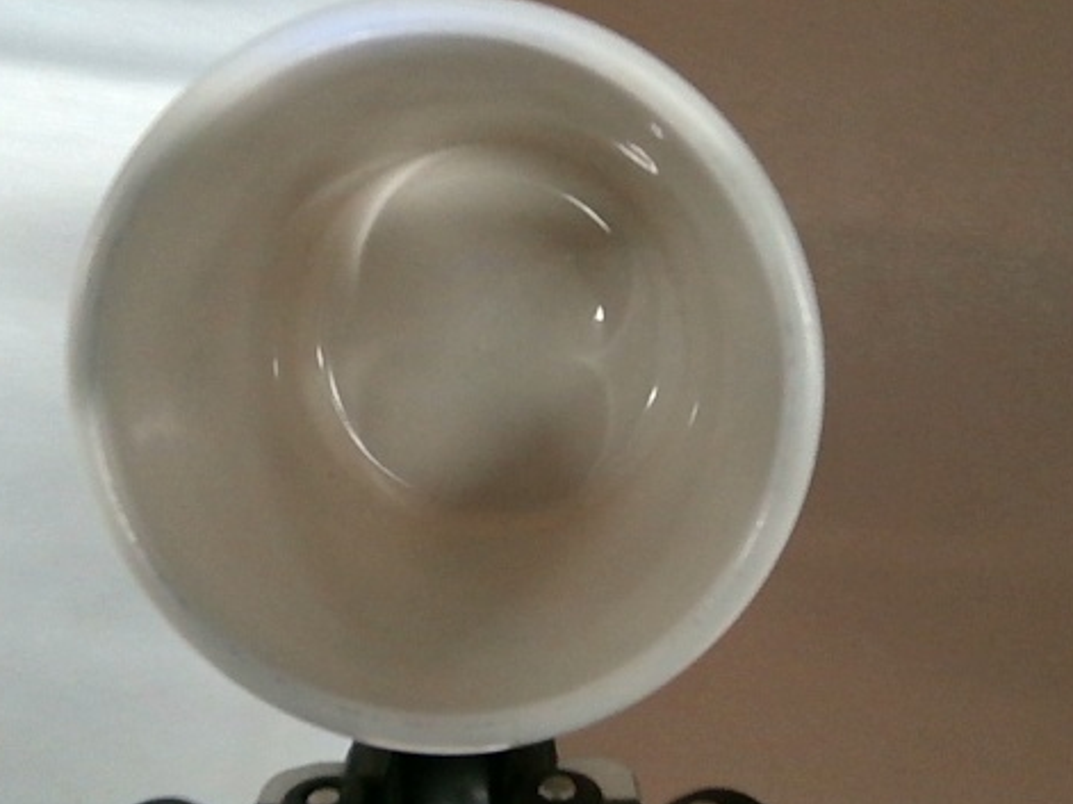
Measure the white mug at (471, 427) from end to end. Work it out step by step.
Real size ≈ 10.0 cm
Edges: (316, 14), (583, 726)
Size in the image = √((583 - 316)² + (726 - 14)²) = 760 px
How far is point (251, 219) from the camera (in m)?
0.149
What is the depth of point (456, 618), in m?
0.150
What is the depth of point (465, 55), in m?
0.122
